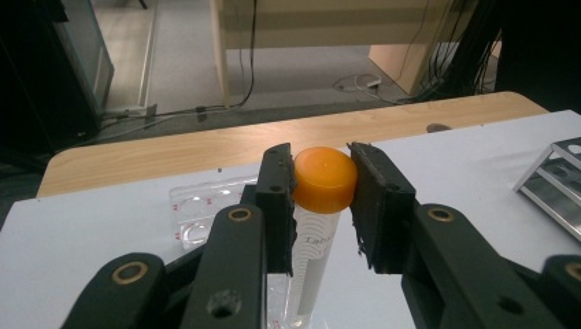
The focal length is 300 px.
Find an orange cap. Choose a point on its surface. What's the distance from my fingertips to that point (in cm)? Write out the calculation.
Where the fingertips would meet: at (315, 184), depth ≈ 11.4 cm
Orange cap: at (325, 170), depth ≈ 9.6 cm
Forward = object depth − fingertip depth = 9.6 − 11.4 = -1.8 cm
Right of the fingertips ≈ 0.2 cm
Down from the fingertips ≈ -0.5 cm
Total distance = √(forward² + right² + down²) = √((-1.8)² + 0.2² + (-0.5)²) = 1.9 cm
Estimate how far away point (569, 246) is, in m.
0.30
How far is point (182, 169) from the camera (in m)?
0.37
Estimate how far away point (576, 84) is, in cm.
100.9
